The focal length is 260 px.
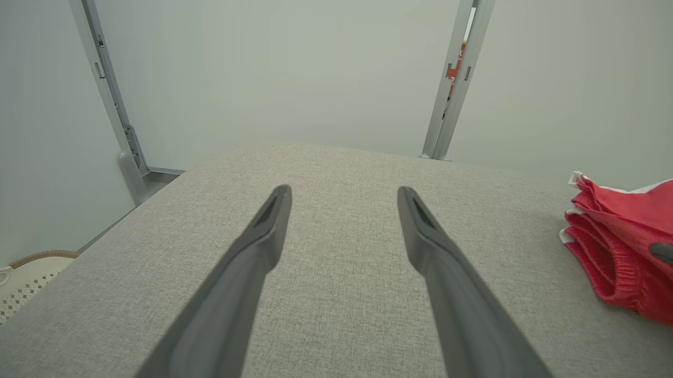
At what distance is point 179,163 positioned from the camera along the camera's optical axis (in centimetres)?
89.8

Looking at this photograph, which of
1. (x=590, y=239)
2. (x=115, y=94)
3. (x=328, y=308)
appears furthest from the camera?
(x=115, y=94)

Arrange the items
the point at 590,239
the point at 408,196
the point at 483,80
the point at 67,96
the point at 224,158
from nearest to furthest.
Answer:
the point at 408,196 < the point at 590,239 < the point at 224,158 < the point at 67,96 < the point at 483,80

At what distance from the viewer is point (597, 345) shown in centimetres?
18.9

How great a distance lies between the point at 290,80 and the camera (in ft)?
2.353

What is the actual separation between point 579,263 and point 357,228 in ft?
0.762

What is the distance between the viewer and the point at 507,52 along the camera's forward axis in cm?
62.1

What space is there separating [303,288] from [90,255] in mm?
226

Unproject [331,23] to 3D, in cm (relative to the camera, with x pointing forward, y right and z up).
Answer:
(63.7, -1.4, 39.5)

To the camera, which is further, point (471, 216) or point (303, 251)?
point (471, 216)

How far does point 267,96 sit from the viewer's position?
0.747m

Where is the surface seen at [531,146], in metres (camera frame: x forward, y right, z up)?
(0.726, 0.558, 0.097)

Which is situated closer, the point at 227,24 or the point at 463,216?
the point at 463,216

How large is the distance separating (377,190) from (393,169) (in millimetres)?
73

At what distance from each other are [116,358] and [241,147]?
1.188ft

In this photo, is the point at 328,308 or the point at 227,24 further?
the point at 227,24

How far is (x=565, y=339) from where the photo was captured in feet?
0.631

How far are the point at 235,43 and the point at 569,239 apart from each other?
31.46 inches

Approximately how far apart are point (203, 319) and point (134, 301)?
21.4 centimetres

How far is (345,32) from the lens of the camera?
25.36 inches

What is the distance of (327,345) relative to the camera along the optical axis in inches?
7.30

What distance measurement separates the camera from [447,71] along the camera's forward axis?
0.664 m

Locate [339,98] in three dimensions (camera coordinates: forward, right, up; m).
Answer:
(0.728, 0.008, 0.234)
